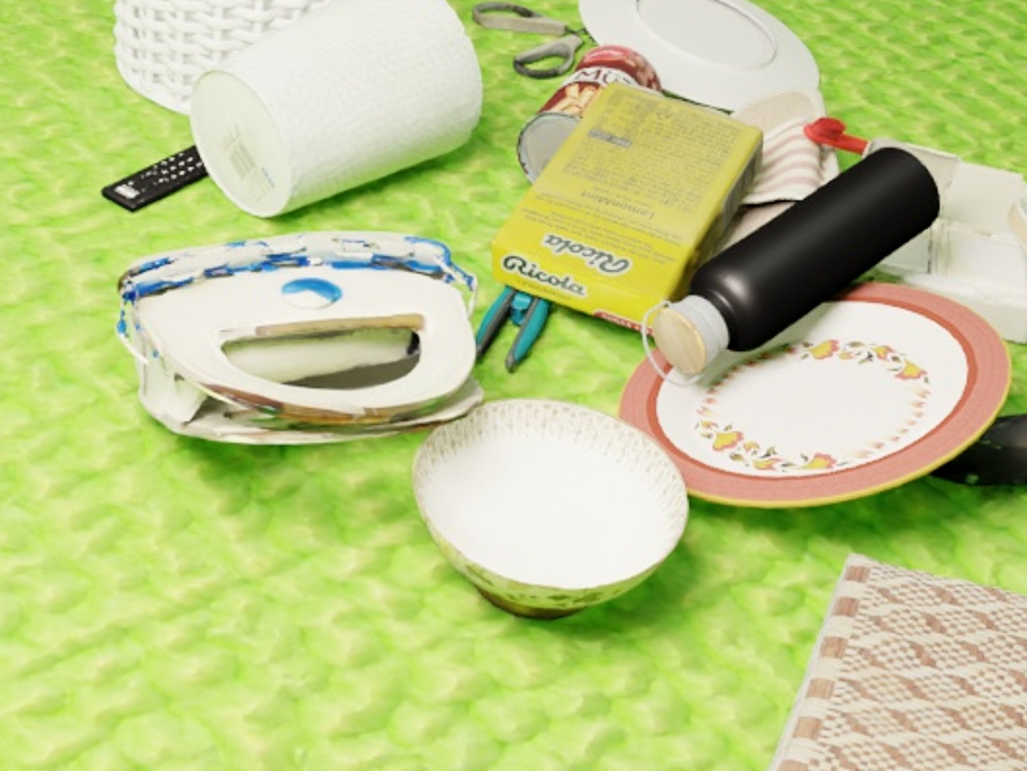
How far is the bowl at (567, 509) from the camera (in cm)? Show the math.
Edge pixels: (414, 500), (688, 500)
Real size across the line of sight: about 14.2 cm
Size in the image = 688 - 414 = 274 px
Focal length: about 1780 px
Depth = focal length * real size / size in the image = 1780 * 14.2 / 274 = 92.2 cm
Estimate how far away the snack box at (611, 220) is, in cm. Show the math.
Edge pixels: (674, 98), (580, 311)
Real size across the line of sight: about 15.1 cm
Size in the image = sqrt((674 - 580)^2 + (311 - 98)^2) = 233 px
Depth = focal length * real size / size in the image = 1780 * 15.1 / 233 = 115.4 cm
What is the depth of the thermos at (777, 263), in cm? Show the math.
Edge pixels: (659, 354), (931, 173)
Real size across the line of sight: about 20.1 cm
Size in the image = sqrt((931 - 659)^2 + (354 - 173)^2) = 327 px
Depth = focal length * real size / size in the image = 1780 * 20.1 / 327 = 109.4 cm
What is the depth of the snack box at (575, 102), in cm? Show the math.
Edge pixels: (516, 152), (646, 59)
Real size across the line of sight: about 11.5 cm
Size in the image = sqrt((646 - 516)^2 + (152 - 59)^2) = 160 px
Depth = focal length * real size / size in the image = 1780 * 11.5 / 160 = 127.9 cm
